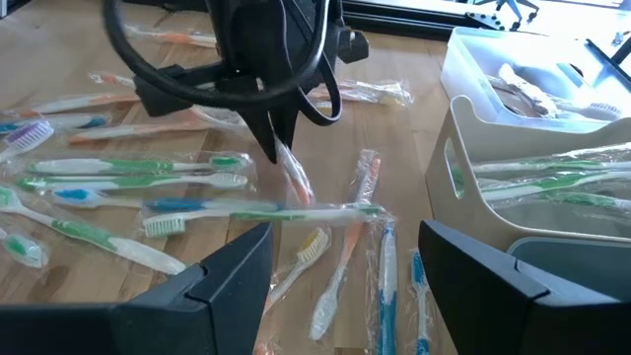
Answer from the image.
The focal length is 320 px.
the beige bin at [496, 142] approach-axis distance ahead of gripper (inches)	7.8
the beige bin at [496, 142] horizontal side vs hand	right
